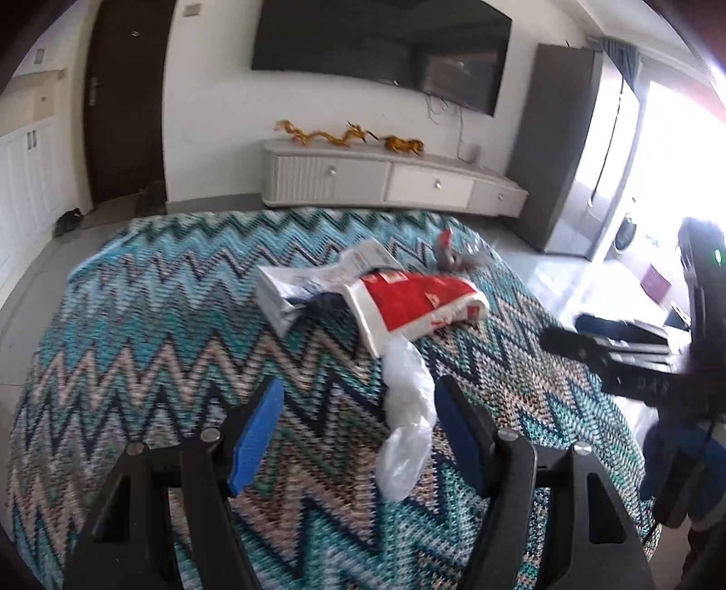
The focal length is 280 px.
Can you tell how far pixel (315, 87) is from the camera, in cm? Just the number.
112.3
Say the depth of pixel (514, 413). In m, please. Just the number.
0.189
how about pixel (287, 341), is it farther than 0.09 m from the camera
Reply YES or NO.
YES
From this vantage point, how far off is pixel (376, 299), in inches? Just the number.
8.4
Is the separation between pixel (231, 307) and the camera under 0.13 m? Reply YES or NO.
NO
